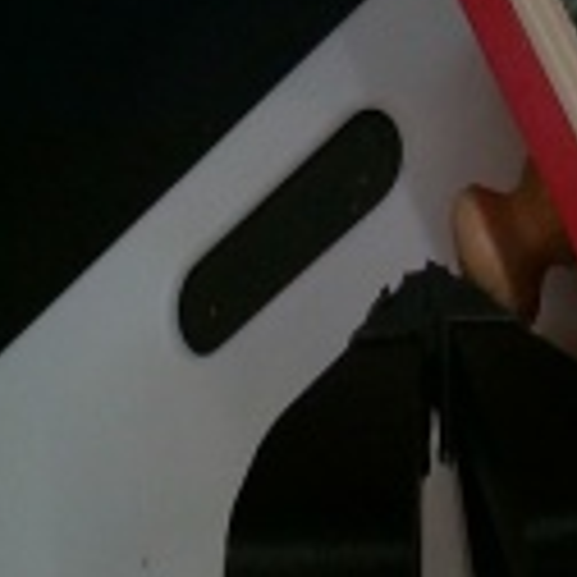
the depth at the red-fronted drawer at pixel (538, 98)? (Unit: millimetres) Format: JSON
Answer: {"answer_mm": 94}
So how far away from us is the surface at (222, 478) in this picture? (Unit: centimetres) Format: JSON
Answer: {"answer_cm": 21.8}
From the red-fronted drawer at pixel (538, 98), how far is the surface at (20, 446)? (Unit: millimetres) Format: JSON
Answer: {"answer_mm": 215}
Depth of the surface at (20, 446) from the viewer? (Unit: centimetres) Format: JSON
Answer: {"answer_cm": 26.0}
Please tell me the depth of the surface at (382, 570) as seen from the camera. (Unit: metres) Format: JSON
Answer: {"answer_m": 0.072}
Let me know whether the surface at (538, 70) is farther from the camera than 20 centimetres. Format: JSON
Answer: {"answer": false}
